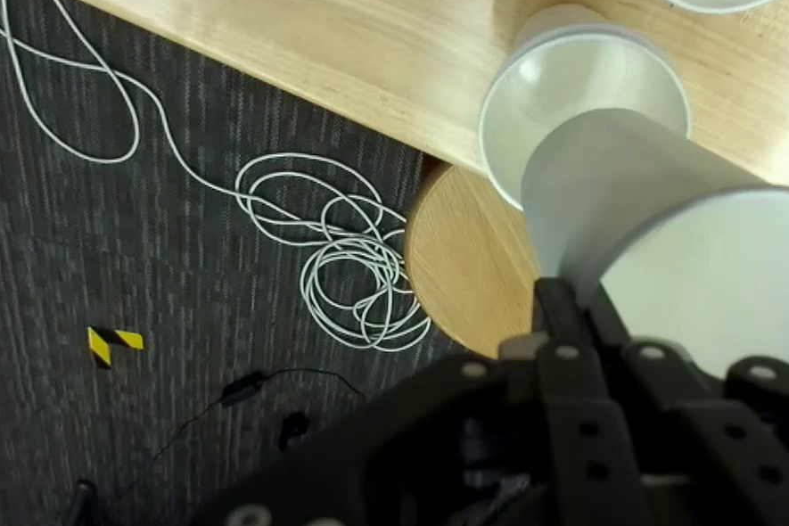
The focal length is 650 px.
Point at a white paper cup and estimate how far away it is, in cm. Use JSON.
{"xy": [583, 67], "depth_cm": 23.6}
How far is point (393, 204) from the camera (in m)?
1.47
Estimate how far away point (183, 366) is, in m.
1.79
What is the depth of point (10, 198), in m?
1.55
